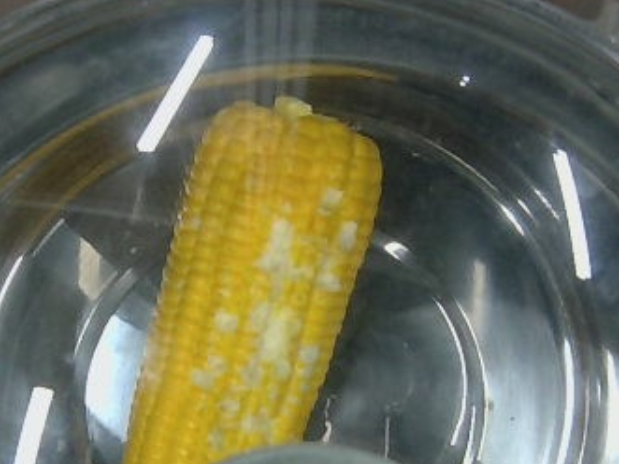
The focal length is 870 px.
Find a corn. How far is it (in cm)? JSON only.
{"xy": [281, 199], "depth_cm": 22.1}
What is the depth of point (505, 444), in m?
0.28
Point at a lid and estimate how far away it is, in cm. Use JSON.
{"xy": [580, 343], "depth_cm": 25.0}
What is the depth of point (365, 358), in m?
0.29
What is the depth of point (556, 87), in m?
0.19
